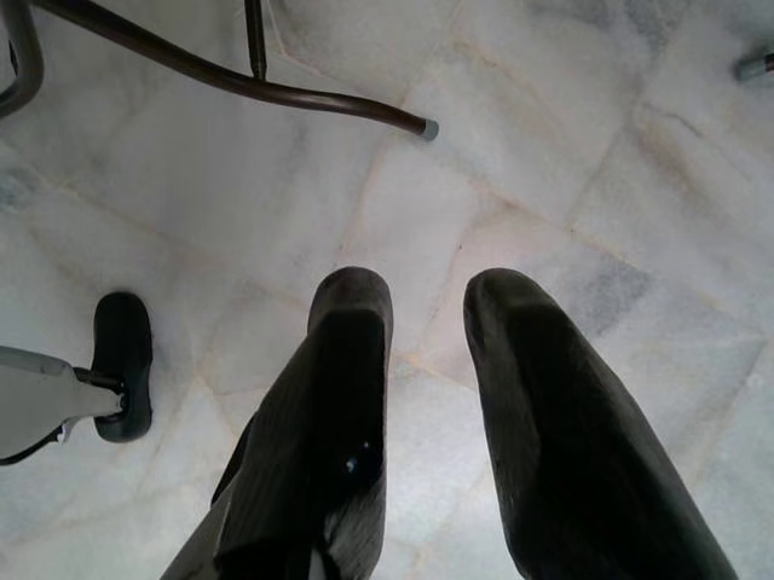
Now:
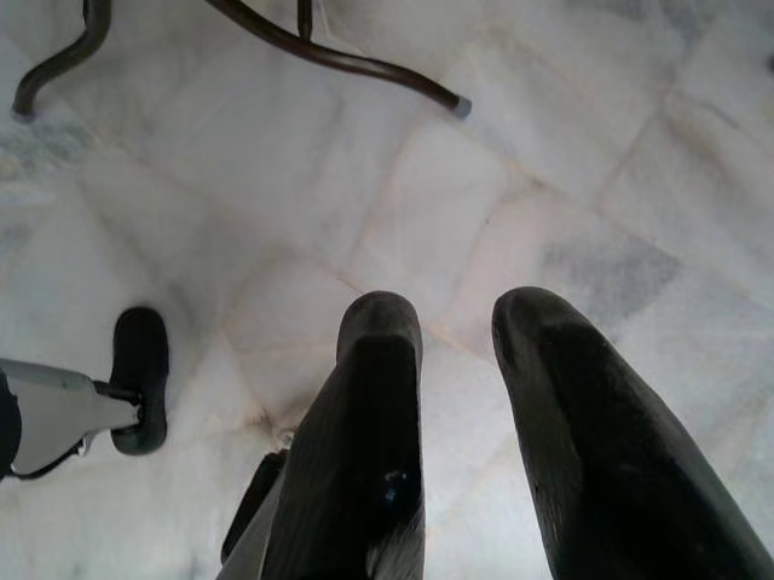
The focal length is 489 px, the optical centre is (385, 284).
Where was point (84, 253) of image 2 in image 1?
[44, 304]
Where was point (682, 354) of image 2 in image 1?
[653, 366]
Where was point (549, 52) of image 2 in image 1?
[515, 66]
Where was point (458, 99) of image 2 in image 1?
[425, 123]
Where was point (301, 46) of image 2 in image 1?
[255, 87]
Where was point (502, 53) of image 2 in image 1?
[467, 69]
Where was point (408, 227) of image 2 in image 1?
[380, 258]
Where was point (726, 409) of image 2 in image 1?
[694, 415]
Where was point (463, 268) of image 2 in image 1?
[438, 296]
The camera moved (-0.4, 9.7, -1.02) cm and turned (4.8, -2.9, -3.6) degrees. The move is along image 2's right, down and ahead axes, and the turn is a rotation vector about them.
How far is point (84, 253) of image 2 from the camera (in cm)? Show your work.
Match in image 1: (44, 304)
Lens distortion: small
Corrected for the turn = (44, 304) rotated by (-4.8, 2.9, 3.6) degrees = (76, 324)
Disparity in y = 324 - 253 = 71 px
Pixels from centre = 324 - 284 = 40 px
Depth = (focal length * move down - pixels from centre * move ahead) / disparity = (489 * 9.7 - 40 * (-1.02)) / 71 = (4743.3 - (-40.8)) / 71 = 4784.1 / 71 = 67.4 cm
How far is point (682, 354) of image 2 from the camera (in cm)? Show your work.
Match in image 1: (653, 366)
Lens distortion: small
Corrected for the turn = (653, 366) rotated by (-4.8, 2.9, 3.6) degrees = (684, 430)
Disparity in y = 430 - 354 = 76 px
Pixels from centre = 430 - 284 = 146 px
Depth = (focal length * move down - pixels from centre * move ahead) / disparity = (489 * 9.7 - 146 * (-1.02)) / 76 = (4743.3 - (-148.92)) / 76 = 4892.22 / 76 = 64.4 cm
